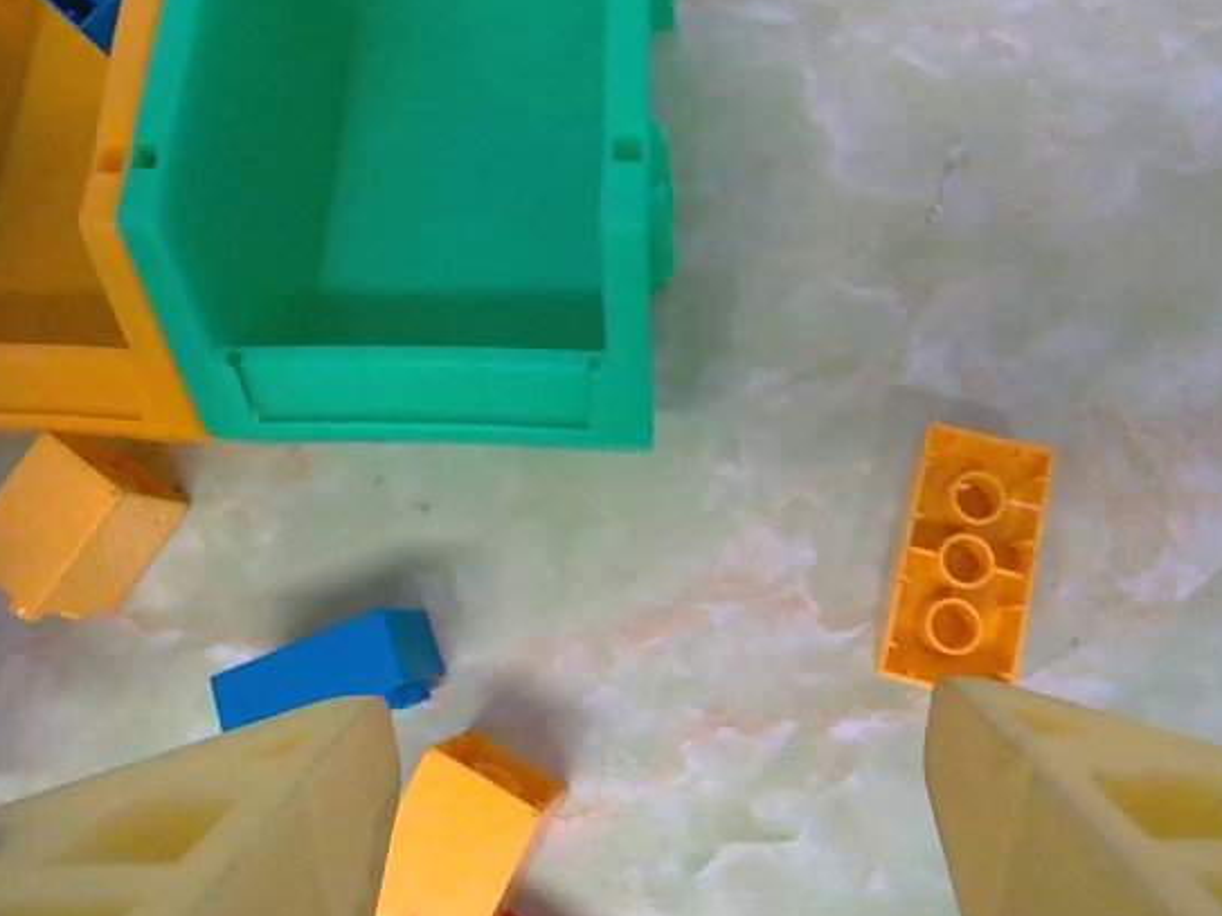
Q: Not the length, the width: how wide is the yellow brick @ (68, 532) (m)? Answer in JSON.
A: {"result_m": 0.043}
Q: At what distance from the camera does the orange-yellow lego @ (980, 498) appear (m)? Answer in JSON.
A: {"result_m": 0.221}
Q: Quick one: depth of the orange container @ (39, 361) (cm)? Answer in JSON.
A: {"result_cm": 23.2}
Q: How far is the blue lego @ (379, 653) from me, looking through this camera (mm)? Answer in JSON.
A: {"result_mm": 216}
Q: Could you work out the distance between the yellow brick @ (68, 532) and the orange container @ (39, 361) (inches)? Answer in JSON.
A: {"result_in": 1.8}
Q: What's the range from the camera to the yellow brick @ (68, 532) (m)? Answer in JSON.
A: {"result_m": 0.233}
